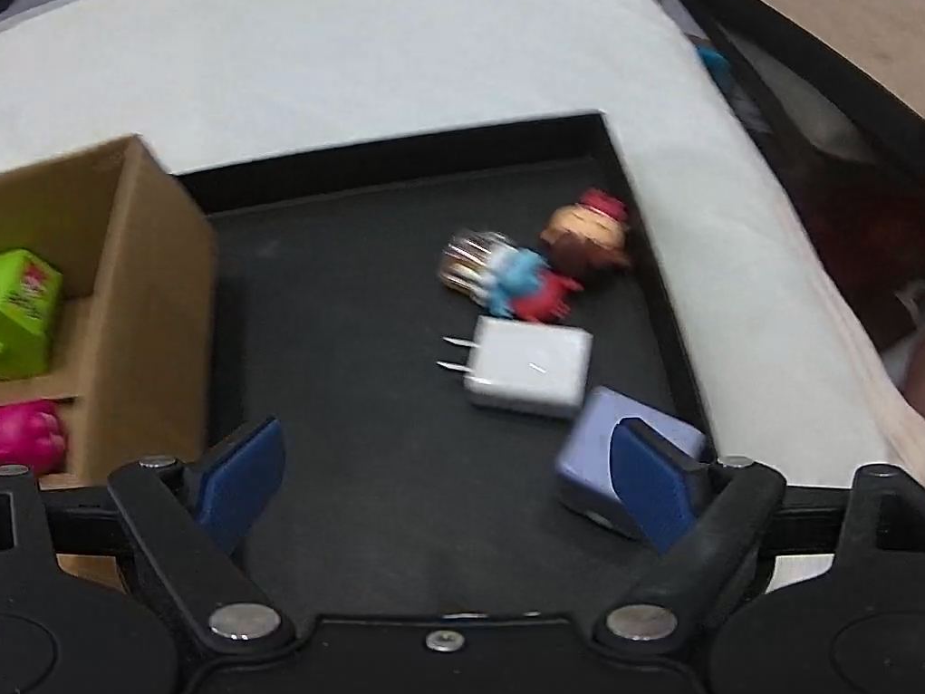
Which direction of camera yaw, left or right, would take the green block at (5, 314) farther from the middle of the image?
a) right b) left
a) right
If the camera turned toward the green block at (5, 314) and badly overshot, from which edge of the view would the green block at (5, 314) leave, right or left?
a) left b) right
b) right
